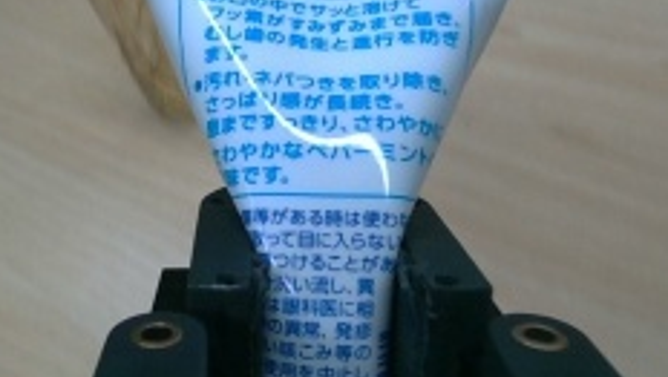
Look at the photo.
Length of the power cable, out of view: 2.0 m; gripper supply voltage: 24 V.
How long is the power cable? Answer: 2.0 m
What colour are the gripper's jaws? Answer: Black
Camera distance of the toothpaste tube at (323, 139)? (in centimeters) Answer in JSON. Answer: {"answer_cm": 9.0}
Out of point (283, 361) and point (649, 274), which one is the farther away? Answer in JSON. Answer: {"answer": "point (649, 274)"}
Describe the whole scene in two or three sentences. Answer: A shiny white tube covered in Japanese text is squeezed between two dark gripper jaws, narrowing towards the bottom of the view. Behind it is a blurry, light brown surface with a wood grain look. A tan object is partly hidden behind the tube at the upper left.
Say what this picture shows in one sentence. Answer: A white tube with blue Japanese writing is held between the black jaws of a gripper, above a pale wood-look surface.
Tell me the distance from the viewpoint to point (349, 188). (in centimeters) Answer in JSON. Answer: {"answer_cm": 8.9}
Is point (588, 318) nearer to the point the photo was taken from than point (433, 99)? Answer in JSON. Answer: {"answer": false}
